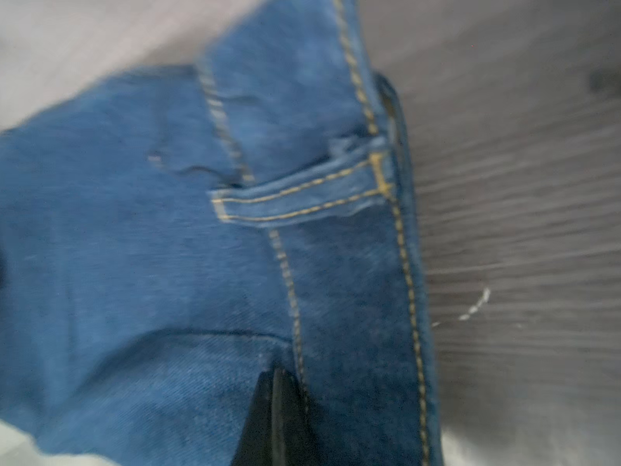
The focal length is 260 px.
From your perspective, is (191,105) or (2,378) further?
(2,378)

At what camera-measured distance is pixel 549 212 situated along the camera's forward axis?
0.079 m

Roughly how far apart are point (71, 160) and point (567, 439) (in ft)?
0.716

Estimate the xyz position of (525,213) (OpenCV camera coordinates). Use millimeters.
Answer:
(58, -5, 81)

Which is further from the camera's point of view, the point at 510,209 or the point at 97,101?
the point at 97,101

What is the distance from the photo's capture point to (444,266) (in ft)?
0.291

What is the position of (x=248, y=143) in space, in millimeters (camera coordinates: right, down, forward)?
(-20, -26, 81)

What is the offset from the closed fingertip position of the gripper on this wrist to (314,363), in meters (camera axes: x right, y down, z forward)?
(0.015, -0.007, 0.003)

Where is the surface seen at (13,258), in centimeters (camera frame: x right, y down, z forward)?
(-24.5, 2.0, 18.3)

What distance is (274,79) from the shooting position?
74 millimetres

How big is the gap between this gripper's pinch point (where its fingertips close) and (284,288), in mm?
32

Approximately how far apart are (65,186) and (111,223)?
0.045 meters

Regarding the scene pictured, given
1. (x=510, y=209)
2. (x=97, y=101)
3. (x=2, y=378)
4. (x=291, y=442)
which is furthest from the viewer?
(x=2, y=378)

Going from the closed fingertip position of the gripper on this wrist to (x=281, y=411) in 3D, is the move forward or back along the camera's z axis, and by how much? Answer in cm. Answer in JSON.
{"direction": "back", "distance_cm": 2.2}

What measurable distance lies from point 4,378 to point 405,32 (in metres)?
0.355

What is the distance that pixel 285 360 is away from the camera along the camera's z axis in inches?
3.96

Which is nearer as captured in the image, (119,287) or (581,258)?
(581,258)

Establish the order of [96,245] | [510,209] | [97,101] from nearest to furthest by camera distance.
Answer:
[510,209] < [97,101] < [96,245]

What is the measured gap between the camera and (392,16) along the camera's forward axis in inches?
3.35

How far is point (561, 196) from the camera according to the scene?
7.8 cm

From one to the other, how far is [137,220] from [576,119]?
0.152 metres

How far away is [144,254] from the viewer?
0.111 meters

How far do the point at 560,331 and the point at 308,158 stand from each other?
0.268ft

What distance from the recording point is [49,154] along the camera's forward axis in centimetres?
12.9

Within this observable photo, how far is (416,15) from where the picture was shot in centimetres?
8.5

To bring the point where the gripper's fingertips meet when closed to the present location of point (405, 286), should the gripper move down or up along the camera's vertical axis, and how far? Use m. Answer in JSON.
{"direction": "up", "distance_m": 0.036}
